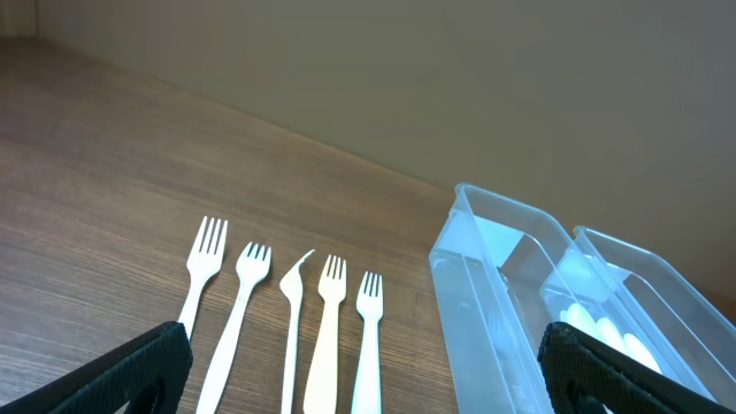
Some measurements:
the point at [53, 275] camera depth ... 0.26 m
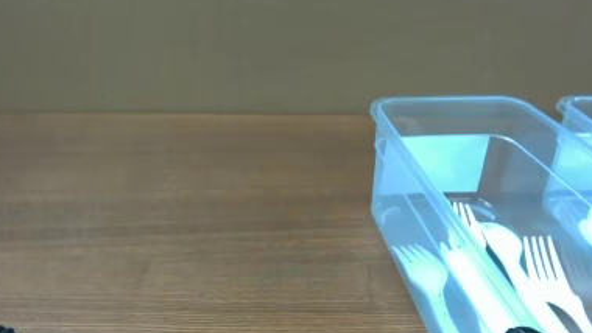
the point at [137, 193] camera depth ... 0.46 m
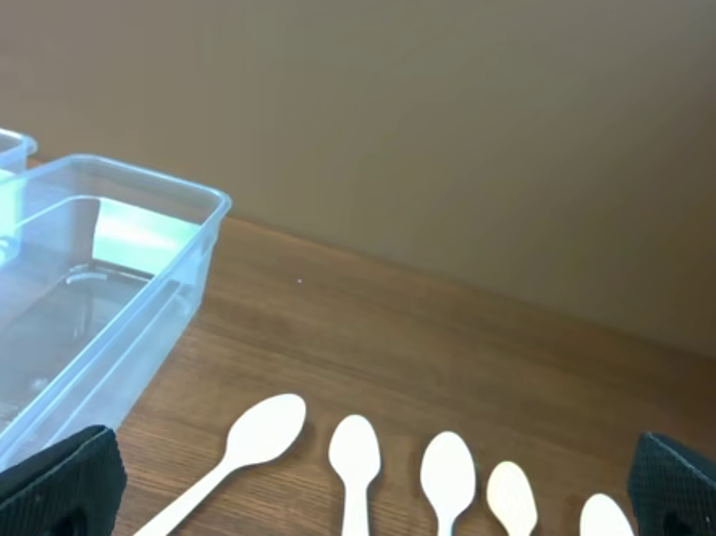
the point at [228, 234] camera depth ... 0.59 m
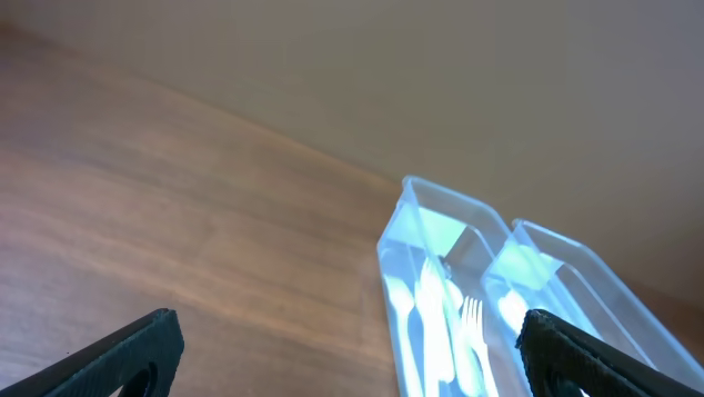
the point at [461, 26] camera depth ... 0.52 m
